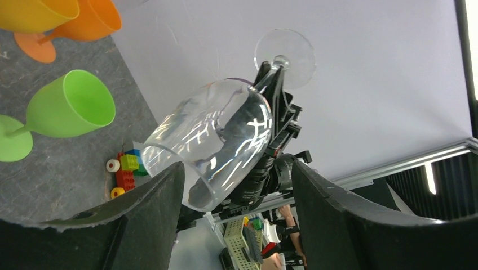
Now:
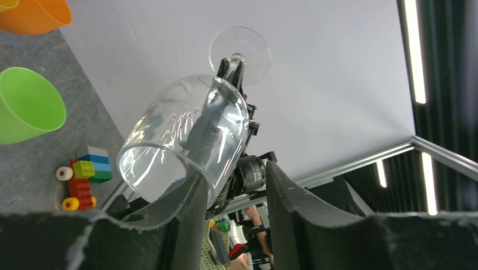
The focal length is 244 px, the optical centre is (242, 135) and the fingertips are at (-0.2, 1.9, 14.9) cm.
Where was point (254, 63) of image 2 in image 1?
[299, 66]
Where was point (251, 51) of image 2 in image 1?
[296, 53]
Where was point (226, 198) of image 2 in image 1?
[260, 194]
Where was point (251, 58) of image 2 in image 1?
[296, 60]
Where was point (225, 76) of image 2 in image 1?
[263, 79]
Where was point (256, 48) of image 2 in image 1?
[301, 51]
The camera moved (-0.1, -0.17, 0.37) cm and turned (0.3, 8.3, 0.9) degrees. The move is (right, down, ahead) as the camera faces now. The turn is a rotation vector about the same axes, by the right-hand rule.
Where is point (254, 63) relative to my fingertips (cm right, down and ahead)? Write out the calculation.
In image 1: (299, 66)
Lens distortion: small
Corrected for the turn = (299, 66) rotated by (-0.3, -8.3, -0.9) degrees = (262, 68)
Shift in x = 262 - 254 = 8 px, too small to triangulate
Estimated depth: about 25.8 cm
Right of the camera = (x - centre x) * depth / focal length = (254 - 242) * 25.8 / 244 = 1.3 cm
Down from the camera = (y - centre y) * depth / focal length = (63 - 135) * 25.8 / 244 = -7.6 cm
Offset = (right, down, depth) - fingertips = (1.3, -7.6, 25.8) - (-0.2, 1.9, 14.9) = (1.5, -9.5, 10.9) cm
If I closed now, would that point be between the fingertips? no
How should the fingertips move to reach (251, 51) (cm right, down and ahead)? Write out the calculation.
In image 1: (296, 53)
Lens distortion: small
Corrected for the turn = (296, 53) rotated by (-0.3, -8.3, -0.9) degrees = (259, 56)
Shift in x = 259 - 251 = 8 px, too small to triangulate
Estimated depth: about 25.3 cm
Right of the camera = (x - centre x) * depth / focal length = (251 - 242) * 25.3 / 244 = 0.9 cm
Down from the camera = (y - centre y) * depth / focal length = (51 - 135) * 25.3 / 244 = -8.7 cm
Offset = (right, down, depth) - fingertips = (0.9, -8.7, 25.3) - (-0.2, 1.9, 14.9) = (1.1, -10.6, 10.4) cm
If I closed now, would that point be between the fingertips? no
